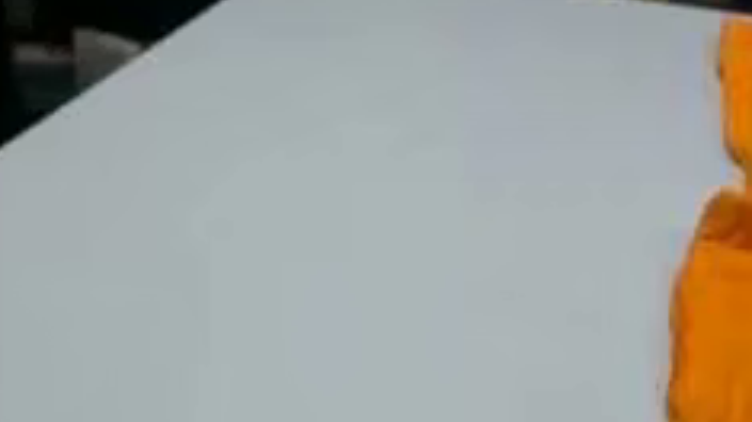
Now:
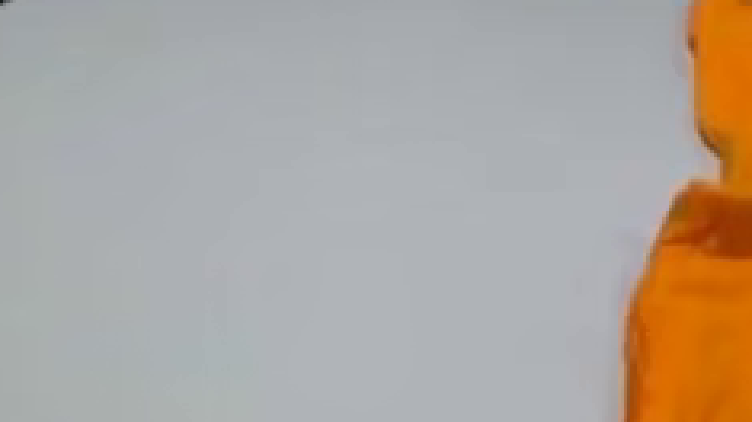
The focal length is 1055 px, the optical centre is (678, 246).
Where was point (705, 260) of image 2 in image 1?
[732, 253]
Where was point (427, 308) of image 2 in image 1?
[518, 289]
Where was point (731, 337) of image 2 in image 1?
out of view
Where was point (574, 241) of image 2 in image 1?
[629, 237]
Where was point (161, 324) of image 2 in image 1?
[321, 300]
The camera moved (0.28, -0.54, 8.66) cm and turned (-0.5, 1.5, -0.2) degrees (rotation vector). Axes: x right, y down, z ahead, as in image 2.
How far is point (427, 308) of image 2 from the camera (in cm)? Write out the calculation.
Same point in image 1: (518, 289)
Lens distortion: small
With the camera's turn undone = (518, 289) rotated by (0.5, -1.5, 0.2) degrees = (490, 279)
Parallax in x = 490 - 427 = 63 px
Pixels from centre = 490 - 678 = -188 px
Depth = (focal length · move right - pixels from centre · move ahead) / parallax = (1055 · 0.28 - (-188) · 8.66) / 63 = (295.4 - (-1628.08)) / 63 = 1923.48 / 63 = 30.5 cm
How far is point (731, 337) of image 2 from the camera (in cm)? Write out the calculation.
Same point in image 1: out of view, so can't triangulate
Estimated depth ≈ 30.0 cm
